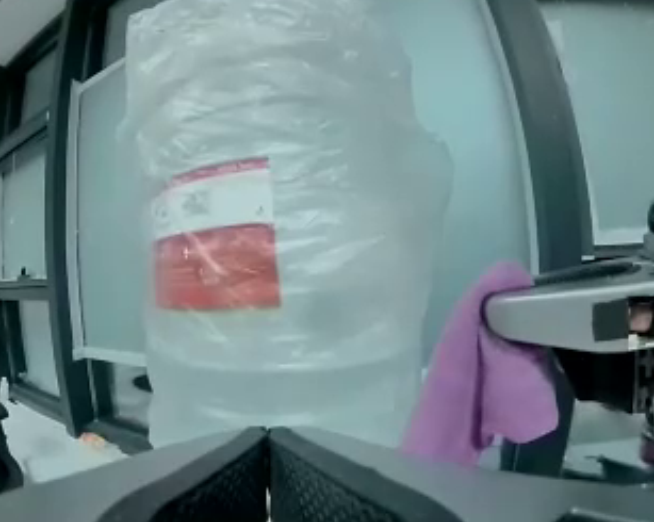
I need to know which is nearer the camera, the cloth at (484,369) or the point at (154,162).
The cloth at (484,369).
I need to know which is nearer the camera, the point at (309,303) or the point at (82,267).
The point at (309,303).
I need to know which is nearer the camera, the bottle at (271,222) or the point at (52,250).
The bottle at (271,222).
